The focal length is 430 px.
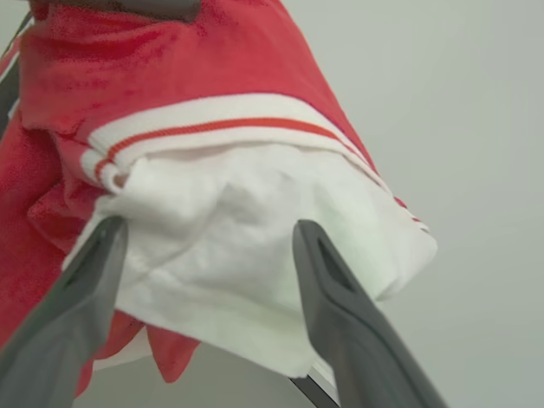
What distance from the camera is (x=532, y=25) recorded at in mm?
535

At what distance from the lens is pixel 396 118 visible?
0.627 m

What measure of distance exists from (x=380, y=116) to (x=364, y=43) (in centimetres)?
10.7

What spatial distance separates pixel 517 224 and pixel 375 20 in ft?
1.068

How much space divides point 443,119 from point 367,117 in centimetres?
11.0

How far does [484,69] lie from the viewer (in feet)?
1.851

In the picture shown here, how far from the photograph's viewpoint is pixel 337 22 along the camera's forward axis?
0.649 meters

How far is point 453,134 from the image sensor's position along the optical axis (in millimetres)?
586

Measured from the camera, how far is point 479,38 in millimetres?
565

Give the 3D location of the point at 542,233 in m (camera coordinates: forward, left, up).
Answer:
(0.523, -0.311, -0.034)

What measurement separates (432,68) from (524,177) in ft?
0.593

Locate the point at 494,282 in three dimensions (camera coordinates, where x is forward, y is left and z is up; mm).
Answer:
(546, -268, -96)

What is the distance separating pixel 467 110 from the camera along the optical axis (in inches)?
22.59

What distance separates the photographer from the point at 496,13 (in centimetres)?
55.4
